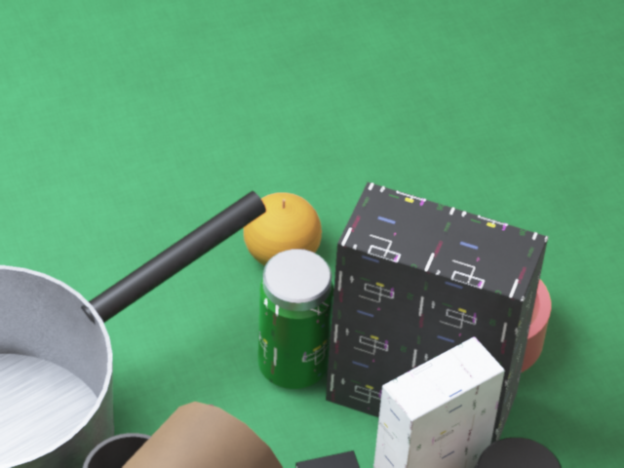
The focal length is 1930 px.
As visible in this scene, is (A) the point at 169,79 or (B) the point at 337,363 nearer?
(B) the point at 337,363

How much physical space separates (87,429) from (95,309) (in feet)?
0.364

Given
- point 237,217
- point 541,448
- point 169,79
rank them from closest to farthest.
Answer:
point 541,448
point 237,217
point 169,79

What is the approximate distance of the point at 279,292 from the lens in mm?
1552

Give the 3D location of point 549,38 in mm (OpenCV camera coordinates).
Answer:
(239, -197, 1937)

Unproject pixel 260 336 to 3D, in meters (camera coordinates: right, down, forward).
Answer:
(-0.043, 0.086, 1.611)

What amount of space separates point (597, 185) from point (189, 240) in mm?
441

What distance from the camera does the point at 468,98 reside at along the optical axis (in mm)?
1877

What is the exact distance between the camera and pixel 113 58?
189.5 cm

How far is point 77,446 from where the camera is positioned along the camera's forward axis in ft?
4.854

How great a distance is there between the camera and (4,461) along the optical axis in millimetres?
1577

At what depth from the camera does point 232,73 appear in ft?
6.192

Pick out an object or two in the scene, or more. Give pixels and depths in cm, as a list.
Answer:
- jar (294, 319): 156.1 cm

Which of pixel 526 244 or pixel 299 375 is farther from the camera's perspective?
pixel 299 375

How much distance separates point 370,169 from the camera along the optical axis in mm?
1811

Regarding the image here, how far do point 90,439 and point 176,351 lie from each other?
187mm

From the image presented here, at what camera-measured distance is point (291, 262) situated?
1573 millimetres

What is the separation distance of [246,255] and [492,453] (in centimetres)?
36.3
